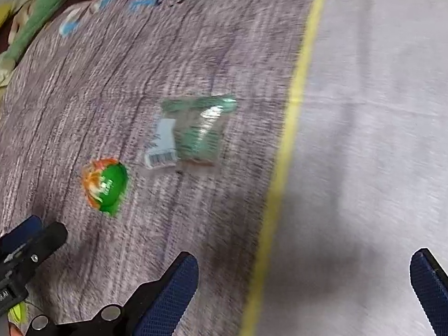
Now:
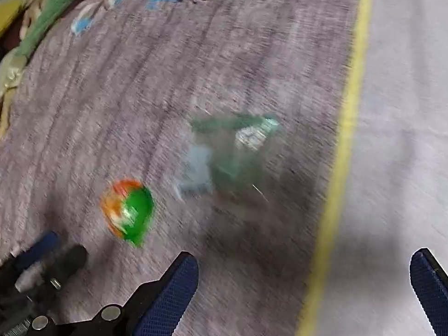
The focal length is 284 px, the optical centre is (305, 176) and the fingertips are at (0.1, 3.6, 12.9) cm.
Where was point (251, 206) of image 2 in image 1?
[210, 173]
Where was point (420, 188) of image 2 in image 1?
[360, 152]
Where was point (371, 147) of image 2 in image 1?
[315, 118]
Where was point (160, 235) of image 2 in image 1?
[133, 205]
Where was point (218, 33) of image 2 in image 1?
[189, 31]
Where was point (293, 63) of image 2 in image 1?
[251, 53]
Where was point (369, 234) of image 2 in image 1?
[312, 193]
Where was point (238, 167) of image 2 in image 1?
[200, 140]
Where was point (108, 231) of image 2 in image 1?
[87, 204]
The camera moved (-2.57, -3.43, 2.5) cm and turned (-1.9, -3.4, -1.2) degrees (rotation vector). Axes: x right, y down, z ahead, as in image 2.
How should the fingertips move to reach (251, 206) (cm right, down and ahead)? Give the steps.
Same point in image 1: (210, 173)
Lens distortion: small
Without the rotation = (210, 173) rotated by (1.9, 3.4, 1.2) degrees = (228, 162)
Disparity in y = 162 − 206 = -44 px
Pixels from centre = 162 − 176 = -14 px
Depth = (focal length × move down − pixels from centre × move ahead) / disparity = (284 × (-3.43) − (-14) × 2.5) / (-44) = (-974.12 − (-35)) / (-44) = -939.12 / (-44) = 21.3 cm
Right of the camera = (x − centre x) × depth / focal length = (251 − 305) × 21.3 / 284 = -4.0 cm
Down from the camera = (y − centre y) × depth / focal length = (206 − 176) × 21.3 / 284 = 2.2 cm
From the fingertips = (right, down, depth) − fingertips = (-4.0, 2.2, 21.3) − (0.1, 3.6, 12.9) = (-4.1, -1.4, 8.4) cm
Would the fingertips close on that exact spot? no
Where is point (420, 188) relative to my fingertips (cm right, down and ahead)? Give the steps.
Same point in image 1: (360, 152)
Lens distortion: small
Without the rotation = (360, 152) rotated by (1.9, 3.4, 1.2) degrees = (379, 143)
Disparity in y = 143 − 188 = -45 px
Pixels from centre = 143 − 176 = -33 px
Depth = (focal length × move down − pixels from centre × move ahead) / disparity = (284 × (-3.43) − (-33) × 2.5) / (-45) = (-974.12 − (-82.5)) / (-45) = -891.62 / (-45) = 19.8 cm
Right of the camera ≈ 8.5 cm
Down from the camera ≈ 0.9 cm
From the fingertips = (right, down, depth) − fingertips = (8.5, 0.9, 19.8) − (0.1, 3.6, 12.9) = (8.4, -2.7, 6.9) cm
Would the fingertips close on that exact spot? no
